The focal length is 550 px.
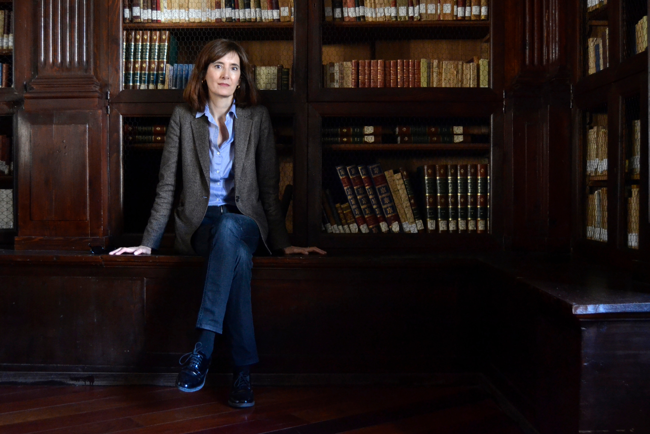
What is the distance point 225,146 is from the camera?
7.63 ft

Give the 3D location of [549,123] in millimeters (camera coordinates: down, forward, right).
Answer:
(-413, 2438, 992)

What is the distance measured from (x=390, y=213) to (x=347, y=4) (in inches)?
39.4

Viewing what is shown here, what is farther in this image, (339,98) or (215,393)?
(339,98)

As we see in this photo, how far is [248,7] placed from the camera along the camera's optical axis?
8.48ft

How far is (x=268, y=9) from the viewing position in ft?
8.48

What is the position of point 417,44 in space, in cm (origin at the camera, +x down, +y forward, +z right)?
(-83, 267, 45)

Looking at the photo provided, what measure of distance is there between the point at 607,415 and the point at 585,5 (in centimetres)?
175

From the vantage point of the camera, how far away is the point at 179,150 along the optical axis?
235 cm

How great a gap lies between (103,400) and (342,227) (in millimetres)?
1254

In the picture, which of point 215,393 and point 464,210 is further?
point 464,210

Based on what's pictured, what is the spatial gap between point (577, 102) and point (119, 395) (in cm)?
221

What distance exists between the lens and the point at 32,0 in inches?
99.0

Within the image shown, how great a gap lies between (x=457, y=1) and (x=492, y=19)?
0.19 metres

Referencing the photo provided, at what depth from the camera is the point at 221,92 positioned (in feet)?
7.46

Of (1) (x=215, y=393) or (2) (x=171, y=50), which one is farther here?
(2) (x=171, y=50)

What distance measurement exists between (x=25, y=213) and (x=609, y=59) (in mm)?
2530

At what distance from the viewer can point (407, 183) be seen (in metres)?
2.62

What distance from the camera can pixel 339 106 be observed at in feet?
8.38

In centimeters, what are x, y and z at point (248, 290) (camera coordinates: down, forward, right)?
(27, 200, -28)

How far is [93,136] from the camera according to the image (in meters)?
2.50
